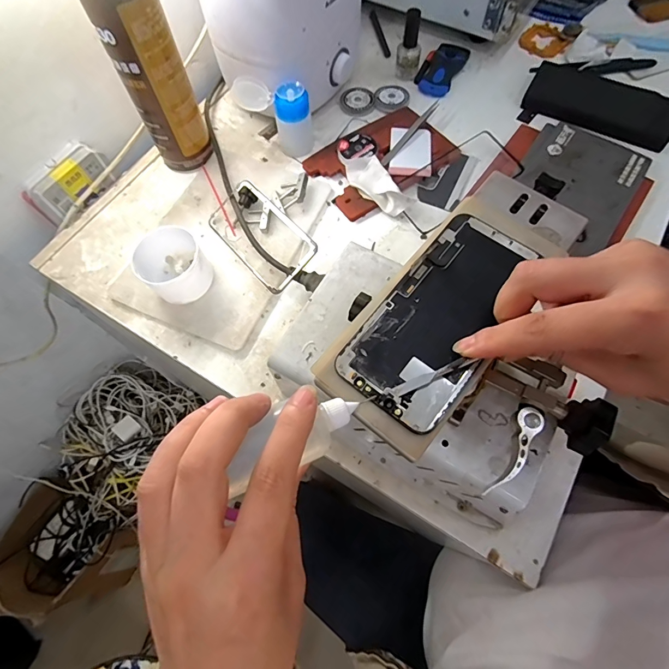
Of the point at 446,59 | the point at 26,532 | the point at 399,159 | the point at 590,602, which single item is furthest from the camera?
the point at 26,532

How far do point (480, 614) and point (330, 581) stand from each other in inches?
9.81

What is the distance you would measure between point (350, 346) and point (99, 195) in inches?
16.64

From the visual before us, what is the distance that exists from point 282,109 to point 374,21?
28.2 centimetres

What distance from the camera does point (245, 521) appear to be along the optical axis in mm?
162

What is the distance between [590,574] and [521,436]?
136 mm

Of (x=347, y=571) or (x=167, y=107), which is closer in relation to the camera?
(x=167, y=107)

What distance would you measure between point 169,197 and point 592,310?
0.47 m

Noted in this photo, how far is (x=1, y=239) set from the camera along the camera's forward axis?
44.3 centimetres

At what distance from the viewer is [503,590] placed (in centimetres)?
33.1

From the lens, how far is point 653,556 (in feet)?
0.84

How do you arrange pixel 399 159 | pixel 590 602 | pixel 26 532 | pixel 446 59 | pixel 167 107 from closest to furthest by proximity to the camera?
1. pixel 590 602
2. pixel 167 107
3. pixel 399 159
4. pixel 446 59
5. pixel 26 532

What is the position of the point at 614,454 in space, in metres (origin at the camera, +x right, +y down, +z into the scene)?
(0.269, 0.116, 0.382)

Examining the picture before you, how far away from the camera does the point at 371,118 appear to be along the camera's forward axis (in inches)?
20.57

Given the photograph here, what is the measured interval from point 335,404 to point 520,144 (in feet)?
1.50

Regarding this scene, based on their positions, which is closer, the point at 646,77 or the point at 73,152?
the point at 73,152

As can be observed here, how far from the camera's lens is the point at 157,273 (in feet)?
1.40

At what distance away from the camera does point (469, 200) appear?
27.7 centimetres

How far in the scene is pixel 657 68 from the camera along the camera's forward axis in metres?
0.53

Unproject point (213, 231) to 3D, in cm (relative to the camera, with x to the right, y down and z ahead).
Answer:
(-13.9, -11.8, 45.3)

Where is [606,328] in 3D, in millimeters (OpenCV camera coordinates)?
(123, -3, 179)

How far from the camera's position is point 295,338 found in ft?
1.03
